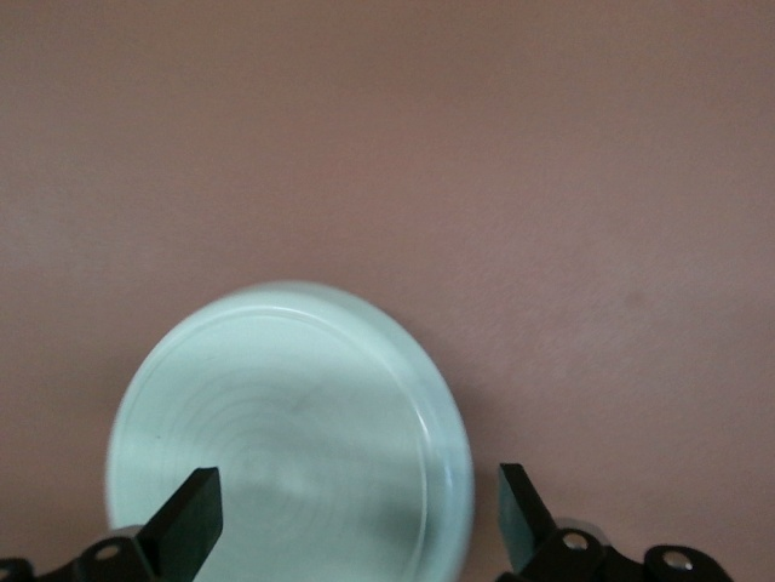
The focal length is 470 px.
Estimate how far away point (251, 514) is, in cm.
21.9
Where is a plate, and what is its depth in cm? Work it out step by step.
Pixel: (288, 387)
Opposite edges: (113, 432), (464, 432)
Apparent span = 464 - 113 = 351 px
Physical span ≈ 17.3 cm
Distance from the camera = focal length × physical span / apparent span = 470 × 17.3 / 351 = 23.2 cm
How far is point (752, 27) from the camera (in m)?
0.241
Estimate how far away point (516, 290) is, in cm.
23.7
